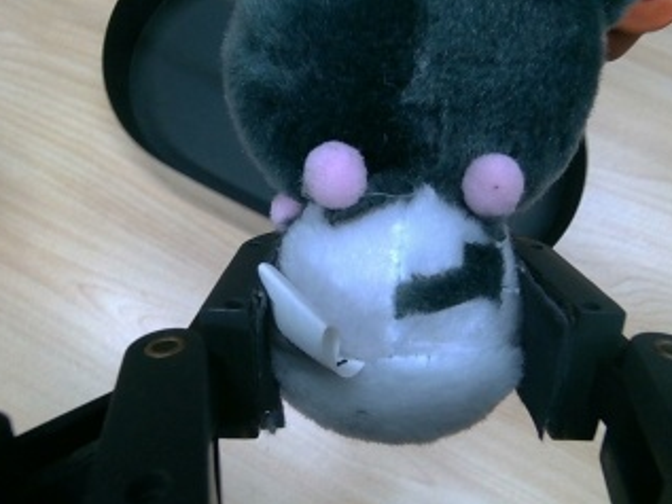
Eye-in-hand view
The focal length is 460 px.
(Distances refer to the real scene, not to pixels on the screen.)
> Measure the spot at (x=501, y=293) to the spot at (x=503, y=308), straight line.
Somewhere around 3mm.
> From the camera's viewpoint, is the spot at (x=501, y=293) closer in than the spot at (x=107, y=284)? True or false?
True
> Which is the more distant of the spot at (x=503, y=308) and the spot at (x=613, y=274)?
The farther one is the spot at (x=613, y=274).
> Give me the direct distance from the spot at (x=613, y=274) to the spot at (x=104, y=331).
Looks like 314mm.
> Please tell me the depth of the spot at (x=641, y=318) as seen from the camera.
Looks like 262mm.
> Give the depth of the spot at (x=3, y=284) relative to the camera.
307mm, roughly.
